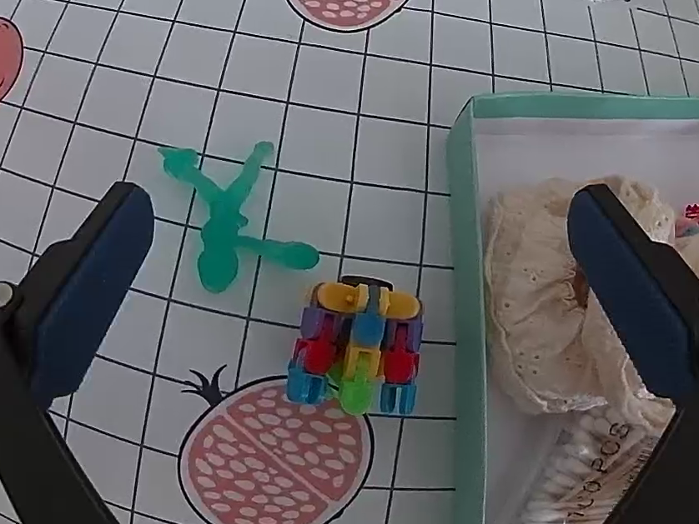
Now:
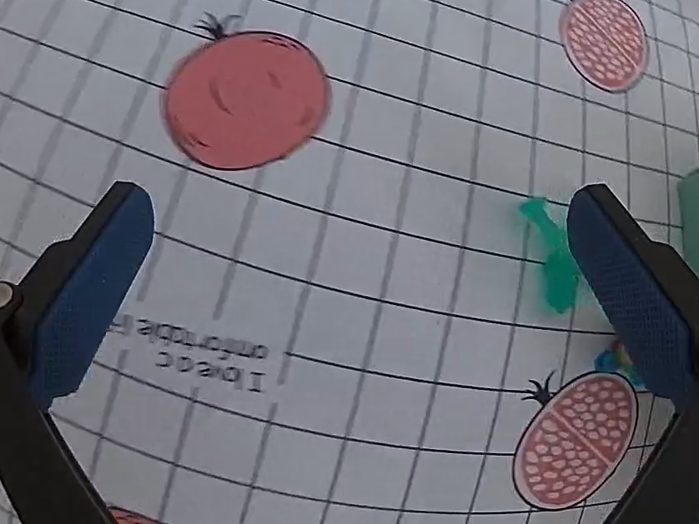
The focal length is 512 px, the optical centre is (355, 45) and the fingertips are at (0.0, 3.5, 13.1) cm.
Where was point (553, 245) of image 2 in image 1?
[210, 209]
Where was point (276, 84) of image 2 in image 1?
out of view
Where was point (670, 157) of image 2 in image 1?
[434, 104]
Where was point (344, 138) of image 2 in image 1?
[24, 100]
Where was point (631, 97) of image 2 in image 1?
[376, 36]
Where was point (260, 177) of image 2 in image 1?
out of view
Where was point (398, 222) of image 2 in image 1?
[56, 177]
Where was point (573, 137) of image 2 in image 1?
[275, 87]
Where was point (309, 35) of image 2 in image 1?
[18, 13]
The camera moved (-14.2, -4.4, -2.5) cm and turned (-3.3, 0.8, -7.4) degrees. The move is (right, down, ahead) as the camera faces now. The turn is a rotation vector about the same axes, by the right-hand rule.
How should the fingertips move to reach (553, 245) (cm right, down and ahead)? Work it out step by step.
Same point in image 1: (210, 209)
Lens distortion: too large to triangulate
Depth ≈ 20.2 cm
Right of the camera ≈ 8.7 cm
Down from the camera ≈ 8.9 cm
From the fingertips = (right, down, depth) - fingertips = (8.7, 8.9, 20.2) - (0.0, 3.5, 13.1) = (8.7, 5.4, 7.1) cm
Would the fingertips close on that exact spot? no
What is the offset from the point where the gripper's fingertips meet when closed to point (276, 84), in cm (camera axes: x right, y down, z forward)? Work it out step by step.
Same point in image 1: out of view, so can't triangulate
Depth ≈ 21.6 cm
Right of the camera = (x - centre x) * depth / focal length = (276 - 355) * 21.6 / 512 = -3.3 cm
Down from the camera = (y - centre y) * depth / focal length = (84 - 45) * 21.6 / 512 = 1.6 cm
From the fingertips = (right, down, depth) - fingertips = (-3.3, 1.6, 21.6) - (0.0, 3.5, 13.1) = (-3.3, -1.9, 8.5) cm
Would the fingertips close on that exact spot? no
